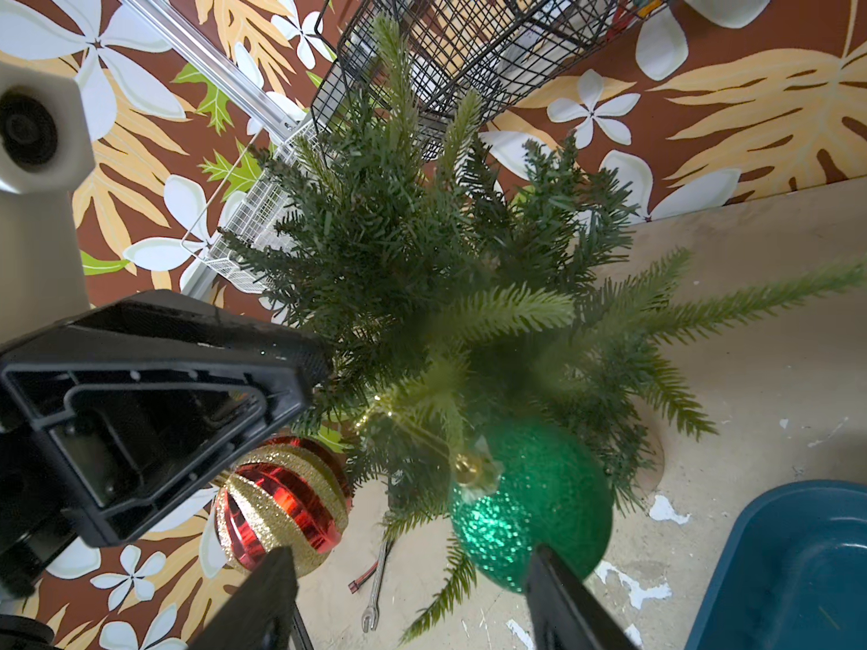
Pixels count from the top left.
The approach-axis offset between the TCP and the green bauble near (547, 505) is 1.0 in.
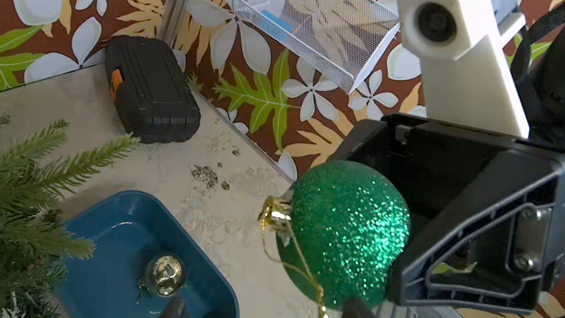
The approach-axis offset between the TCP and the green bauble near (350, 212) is 1.4 in.
